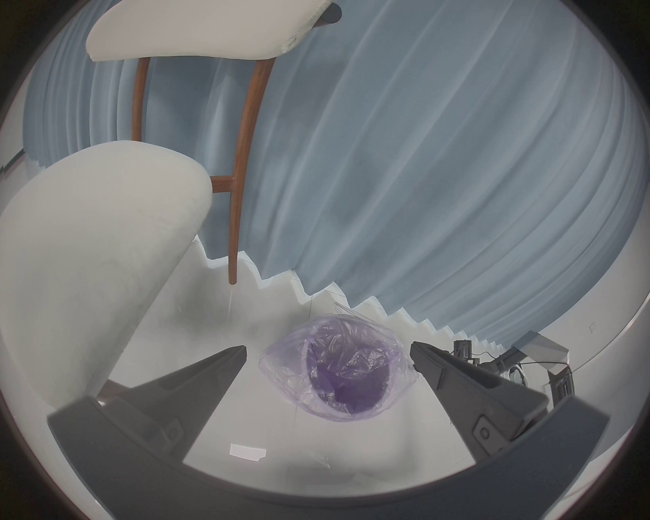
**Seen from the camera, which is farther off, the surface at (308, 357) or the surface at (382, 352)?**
the surface at (382, 352)

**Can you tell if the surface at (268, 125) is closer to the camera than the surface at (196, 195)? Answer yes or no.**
no

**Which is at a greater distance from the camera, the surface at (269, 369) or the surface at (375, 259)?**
the surface at (375, 259)

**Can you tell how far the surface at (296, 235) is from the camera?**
about 51.9cm

